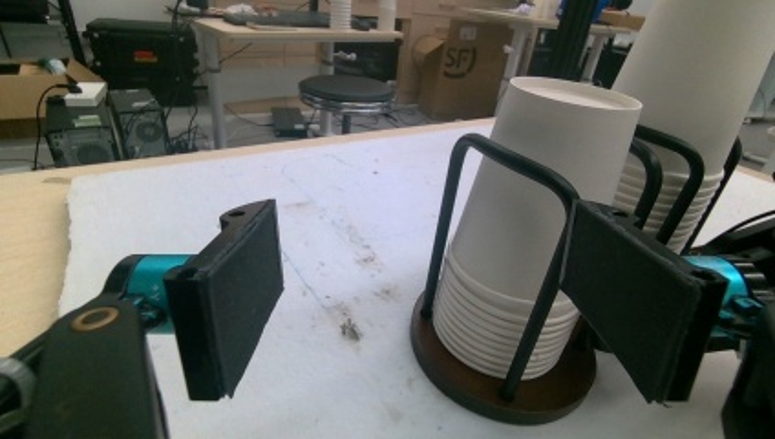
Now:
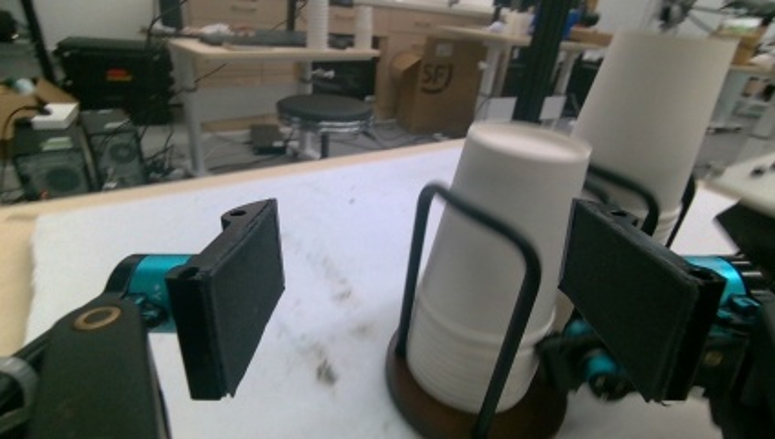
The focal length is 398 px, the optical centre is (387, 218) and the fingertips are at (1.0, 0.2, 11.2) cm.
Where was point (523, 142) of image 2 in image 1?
[567, 95]
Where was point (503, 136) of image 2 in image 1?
[545, 89]
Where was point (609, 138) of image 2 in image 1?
[652, 98]
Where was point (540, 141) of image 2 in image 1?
[585, 95]
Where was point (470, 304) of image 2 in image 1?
[503, 266]
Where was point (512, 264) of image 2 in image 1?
[553, 219]
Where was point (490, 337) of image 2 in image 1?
[521, 301]
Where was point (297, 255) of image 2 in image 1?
[321, 220]
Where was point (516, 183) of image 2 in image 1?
[561, 134]
